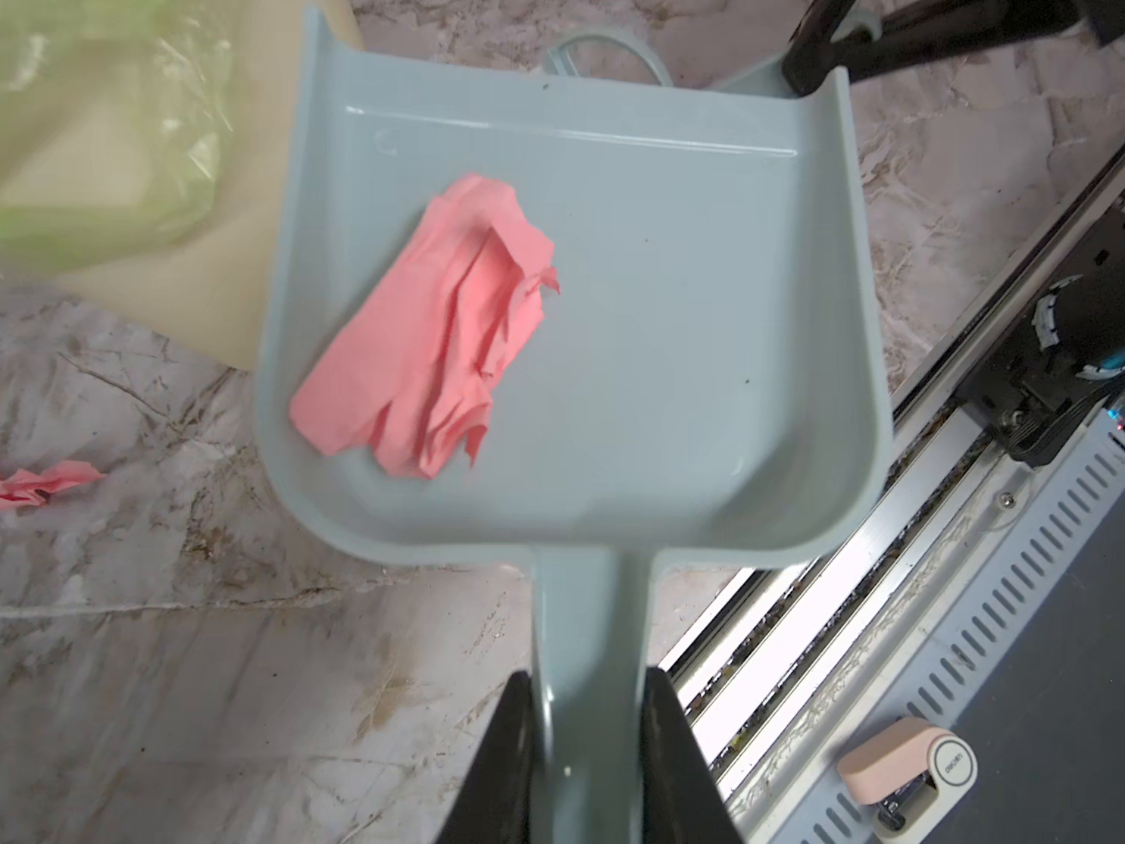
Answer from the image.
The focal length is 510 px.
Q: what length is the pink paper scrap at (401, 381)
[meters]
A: ~0.057 meters.
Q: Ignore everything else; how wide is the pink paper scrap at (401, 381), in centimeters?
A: ~3.2 centimeters.
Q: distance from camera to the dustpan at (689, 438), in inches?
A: ~4.7 inches.
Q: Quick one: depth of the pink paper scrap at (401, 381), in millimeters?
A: ~106 millimeters.
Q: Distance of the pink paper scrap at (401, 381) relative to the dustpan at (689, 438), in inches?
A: ~2.6 inches.
